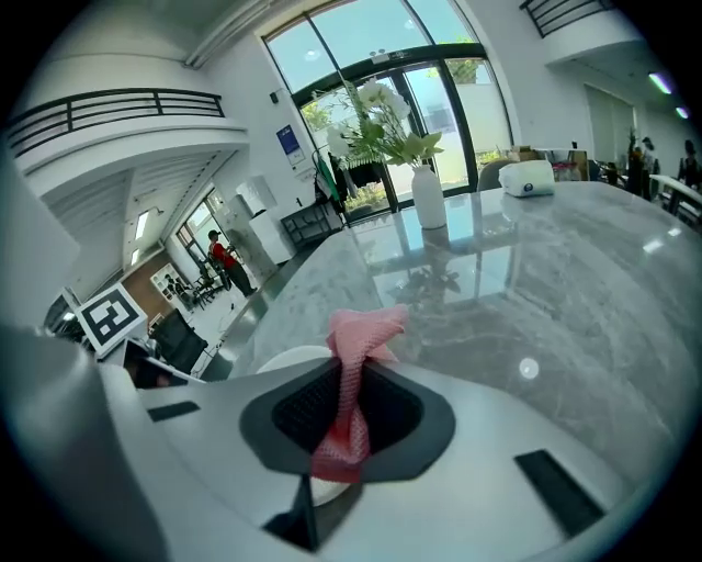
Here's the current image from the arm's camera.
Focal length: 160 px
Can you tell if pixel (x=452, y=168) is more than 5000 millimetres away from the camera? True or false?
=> false
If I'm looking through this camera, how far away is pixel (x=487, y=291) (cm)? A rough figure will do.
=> about 15 centimetres
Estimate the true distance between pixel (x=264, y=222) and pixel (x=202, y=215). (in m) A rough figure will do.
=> about 2.57 metres
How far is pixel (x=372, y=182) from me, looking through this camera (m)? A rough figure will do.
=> about 2.46 metres
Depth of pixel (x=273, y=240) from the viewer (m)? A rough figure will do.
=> about 2.95 metres
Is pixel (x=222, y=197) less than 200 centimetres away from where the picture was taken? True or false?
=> false
